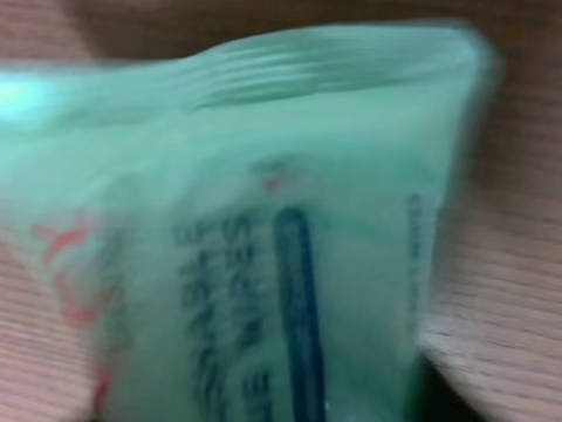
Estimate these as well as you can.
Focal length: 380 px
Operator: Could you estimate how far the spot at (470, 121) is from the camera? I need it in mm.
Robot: 78 millimeters
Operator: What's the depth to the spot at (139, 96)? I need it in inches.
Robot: 3.1 inches
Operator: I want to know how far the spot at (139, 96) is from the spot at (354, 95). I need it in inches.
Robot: 1.7 inches
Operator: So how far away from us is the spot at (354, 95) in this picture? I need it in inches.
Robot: 2.9 inches
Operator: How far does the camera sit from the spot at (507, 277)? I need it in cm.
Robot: 9.0 centimeters
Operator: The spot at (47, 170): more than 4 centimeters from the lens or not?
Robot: yes
